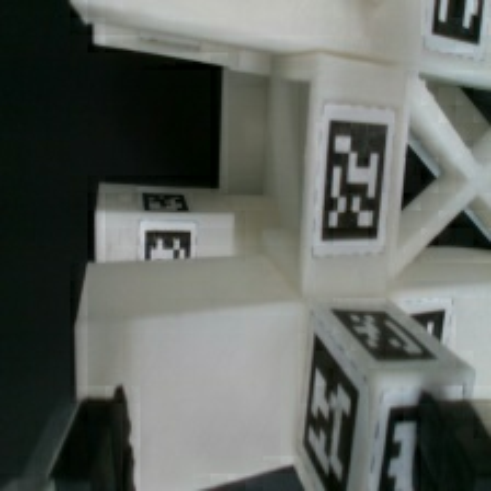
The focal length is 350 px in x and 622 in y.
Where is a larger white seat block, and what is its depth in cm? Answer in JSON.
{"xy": [207, 356], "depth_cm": 9.3}
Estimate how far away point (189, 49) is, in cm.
15.2
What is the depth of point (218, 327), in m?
0.09
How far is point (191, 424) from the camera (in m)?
0.09
